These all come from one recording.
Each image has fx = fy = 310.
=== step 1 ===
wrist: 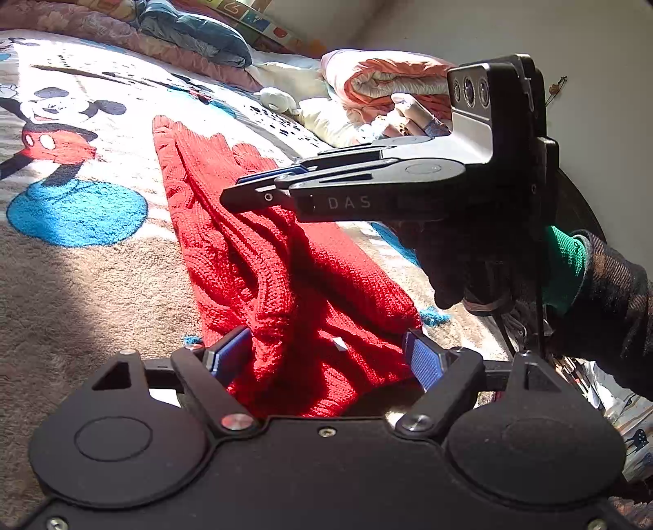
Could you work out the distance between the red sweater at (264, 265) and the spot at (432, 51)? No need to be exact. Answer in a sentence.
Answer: Taking depth into account, the red sweater at (264, 265) and the spot at (432, 51) are 73 inches apart.
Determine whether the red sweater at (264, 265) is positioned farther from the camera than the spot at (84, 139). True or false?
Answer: false
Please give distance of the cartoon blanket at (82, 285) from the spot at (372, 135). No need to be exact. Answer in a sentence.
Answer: distance from the cartoon blanket at (82, 285) to the spot at (372, 135) is roughly 24 inches
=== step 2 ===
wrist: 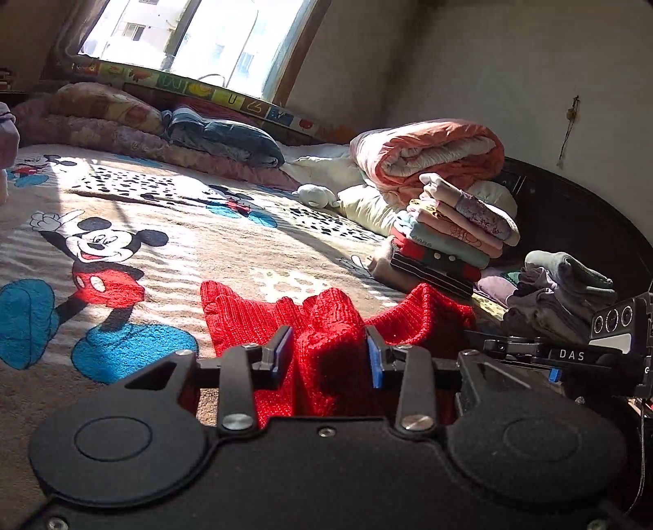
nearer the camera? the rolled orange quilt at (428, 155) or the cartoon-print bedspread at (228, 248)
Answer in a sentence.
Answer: Comparing the rolled orange quilt at (428, 155) with the cartoon-print bedspread at (228, 248), the nearer to the camera is the cartoon-print bedspread.
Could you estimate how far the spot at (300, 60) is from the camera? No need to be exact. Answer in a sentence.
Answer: In this image, the depth of the spot at (300, 60) is roughly 62 inches.
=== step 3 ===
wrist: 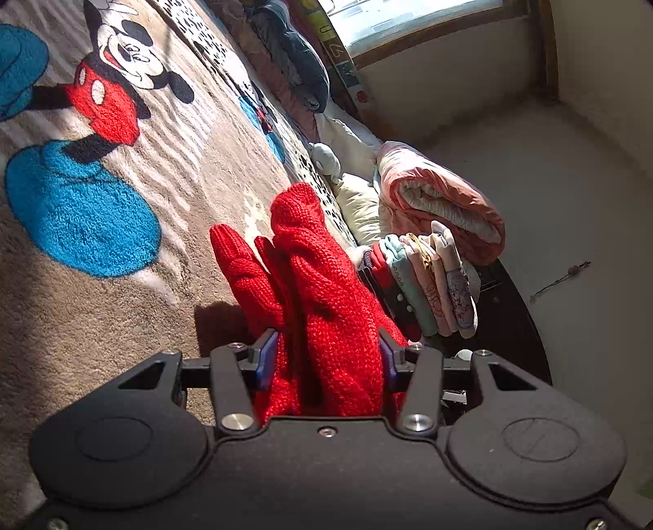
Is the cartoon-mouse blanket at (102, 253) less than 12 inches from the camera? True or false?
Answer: true
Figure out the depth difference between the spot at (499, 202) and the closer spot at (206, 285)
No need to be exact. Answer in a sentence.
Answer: With the spot at (206, 285) set to zero depth, the spot at (499, 202) sits at 52 inches.
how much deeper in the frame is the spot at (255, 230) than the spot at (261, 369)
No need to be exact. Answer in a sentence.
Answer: The camera's distance to the spot at (255, 230) is greater than its distance to the spot at (261, 369) by 10 inches.
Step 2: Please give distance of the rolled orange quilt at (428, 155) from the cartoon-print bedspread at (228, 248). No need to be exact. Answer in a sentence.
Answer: The 3D distance between the rolled orange quilt at (428, 155) and the cartoon-print bedspread at (228, 248) comes to 34 inches.
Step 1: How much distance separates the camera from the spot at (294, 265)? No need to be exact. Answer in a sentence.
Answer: From the lens, the spot at (294, 265) is about 9 inches away.
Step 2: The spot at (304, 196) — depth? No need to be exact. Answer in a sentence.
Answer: Along the camera's viewing axis, the spot at (304, 196) is 46 inches out.
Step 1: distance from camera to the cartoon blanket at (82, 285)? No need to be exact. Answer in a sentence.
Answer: The cartoon blanket at (82, 285) lies at roughly 5 inches from the camera.
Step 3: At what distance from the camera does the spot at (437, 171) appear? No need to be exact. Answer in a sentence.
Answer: From where the picture was taken, the spot at (437, 171) is about 41 inches away.
